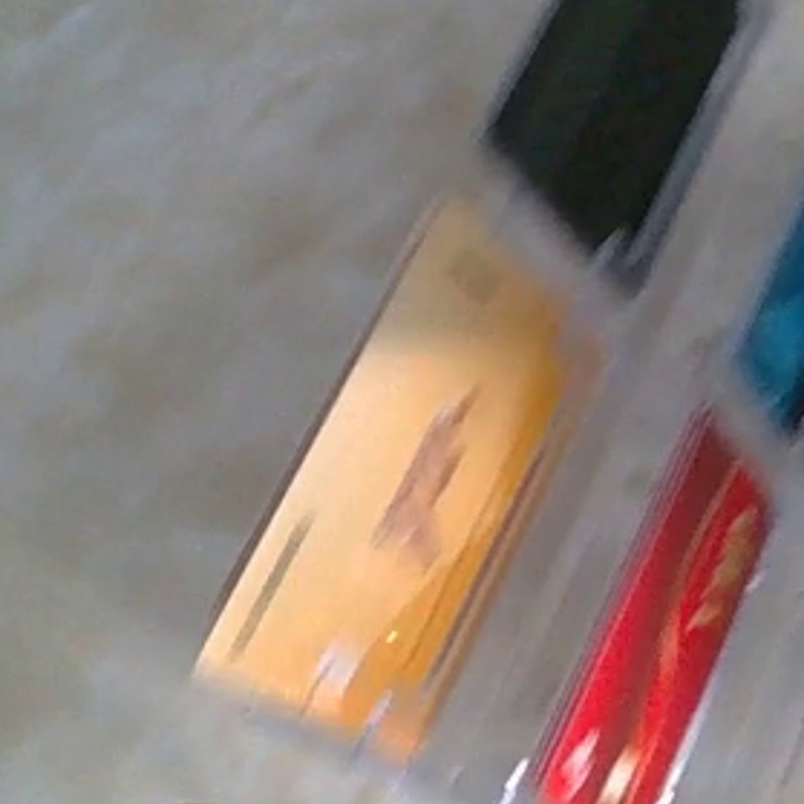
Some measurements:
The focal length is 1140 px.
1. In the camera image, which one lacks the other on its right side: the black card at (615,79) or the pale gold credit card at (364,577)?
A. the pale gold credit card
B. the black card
B. the black card
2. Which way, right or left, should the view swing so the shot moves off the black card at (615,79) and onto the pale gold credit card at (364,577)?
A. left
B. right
A. left
